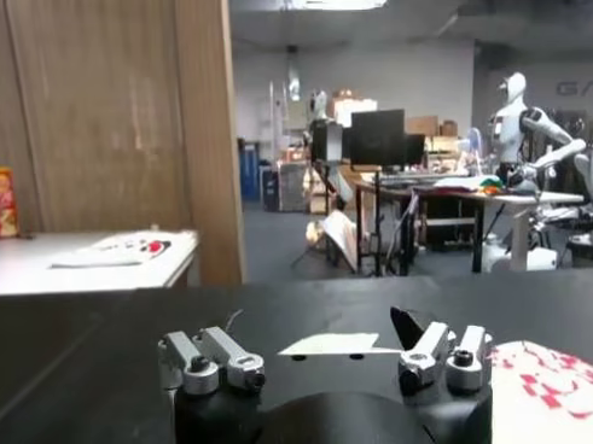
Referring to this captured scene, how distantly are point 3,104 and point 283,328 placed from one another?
1.325 meters

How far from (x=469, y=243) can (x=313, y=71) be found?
436.8 cm

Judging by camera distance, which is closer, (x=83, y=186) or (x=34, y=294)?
(x=34, y=294)

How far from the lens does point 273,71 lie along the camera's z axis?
692.8 cm

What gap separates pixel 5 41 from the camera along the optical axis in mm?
1264

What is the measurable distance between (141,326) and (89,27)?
1188mm

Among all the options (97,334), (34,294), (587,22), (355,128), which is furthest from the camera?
(587,22)

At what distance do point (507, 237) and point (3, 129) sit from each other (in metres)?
3.120

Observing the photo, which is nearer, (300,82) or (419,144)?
(419,144)

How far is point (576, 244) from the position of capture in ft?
9.475

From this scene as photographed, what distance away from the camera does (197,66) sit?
1.256 m

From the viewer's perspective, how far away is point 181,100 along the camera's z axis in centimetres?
142.0

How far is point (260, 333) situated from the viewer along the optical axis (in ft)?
1.664

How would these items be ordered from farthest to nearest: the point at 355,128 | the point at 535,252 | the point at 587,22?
the point at 587,22
the point at 535,252
the point at 355,128

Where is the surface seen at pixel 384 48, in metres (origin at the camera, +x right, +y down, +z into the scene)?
(1.530, -2.997, 6.826)

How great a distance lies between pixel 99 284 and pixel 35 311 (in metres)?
0.149

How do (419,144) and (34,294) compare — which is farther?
(419,144)

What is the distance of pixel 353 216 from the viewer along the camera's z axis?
4.328m

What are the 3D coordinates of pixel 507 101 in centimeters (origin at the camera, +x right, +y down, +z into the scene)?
(146.4, -83.1, 270.4)

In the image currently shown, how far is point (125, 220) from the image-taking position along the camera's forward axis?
143.2 centimetres

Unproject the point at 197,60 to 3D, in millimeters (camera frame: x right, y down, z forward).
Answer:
(-311, -506, 1250)

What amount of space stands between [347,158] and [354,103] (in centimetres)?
394.8

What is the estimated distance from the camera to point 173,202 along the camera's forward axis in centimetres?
148.5
